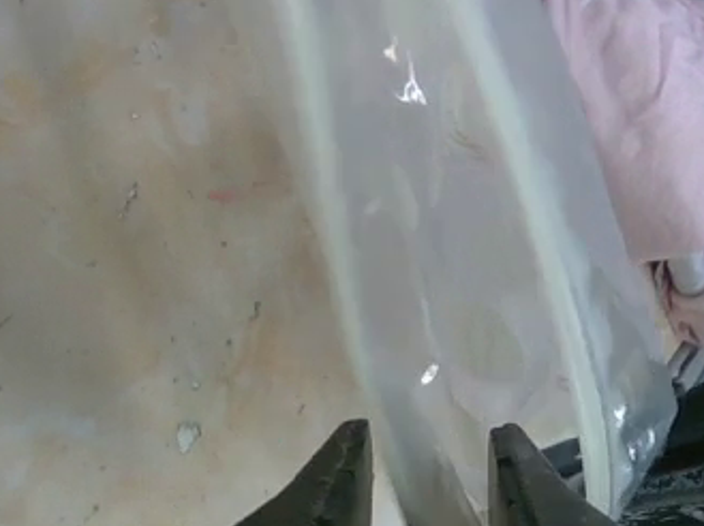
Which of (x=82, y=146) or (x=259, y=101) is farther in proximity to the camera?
(x=259, y=101)

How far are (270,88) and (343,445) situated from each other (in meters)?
0.16

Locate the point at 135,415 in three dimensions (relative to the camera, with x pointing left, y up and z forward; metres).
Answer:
(0.055, -0.039, 0.216)

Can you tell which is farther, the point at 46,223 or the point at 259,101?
the point at 259,101

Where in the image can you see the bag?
(458, 251)

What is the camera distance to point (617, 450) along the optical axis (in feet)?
0.49

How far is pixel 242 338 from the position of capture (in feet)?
0.81

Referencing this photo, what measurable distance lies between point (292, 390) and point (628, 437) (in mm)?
133

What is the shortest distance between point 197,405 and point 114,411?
1.10 inches

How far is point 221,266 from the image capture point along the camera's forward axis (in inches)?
9.53

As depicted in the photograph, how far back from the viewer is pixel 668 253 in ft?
1.62

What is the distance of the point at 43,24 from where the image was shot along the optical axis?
20.1 centimetres

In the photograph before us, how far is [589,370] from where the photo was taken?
0.14 meters

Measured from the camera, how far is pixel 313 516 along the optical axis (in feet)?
0.32

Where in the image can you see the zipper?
(542, 231)

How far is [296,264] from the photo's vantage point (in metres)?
0.27

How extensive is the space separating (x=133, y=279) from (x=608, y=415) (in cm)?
12.6

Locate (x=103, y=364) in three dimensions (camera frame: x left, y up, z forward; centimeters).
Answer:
(6.0, -2.5, 20.9)
